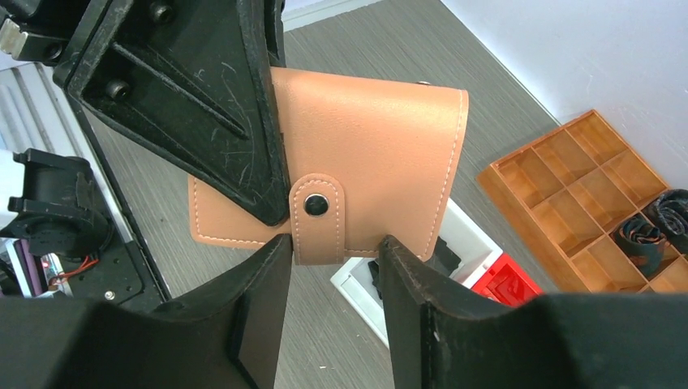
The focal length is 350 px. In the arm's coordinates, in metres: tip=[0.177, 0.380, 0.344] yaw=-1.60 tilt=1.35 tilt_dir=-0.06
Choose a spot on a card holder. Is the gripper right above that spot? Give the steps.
Card holder: at (381, 154)
Going straight down, the gripper lands at: (332, 241)
Gap right in the picture: about 0.013 m
Gap up in the picture: about 0.019 m
Picture right, in the arm's axes = (cos(yaw), sin(yaw)) = (cos(-1.60), sin(-1.60)) = (-0.029, -1.000)
Picture up, in the arm's axes = (-sin(yaw), cos(yaw)) = (1.000, -0.029)
Move = gap right * picture right + gap up * picture up = 0.013 * (-0.029, -1.000) + 0.019 * (1.000, -0.029) = (0.019, -0.014) m
New position = tip + move = (0.177, 0.380) + (0.019, -0.014) = (0.196, 0.366) m
Length of the move = sqrt(0.019^2 + (-0.014)^2) = 0.024 m
Lined up (within 0.02 m)? 0.024 >= 0.02, so no
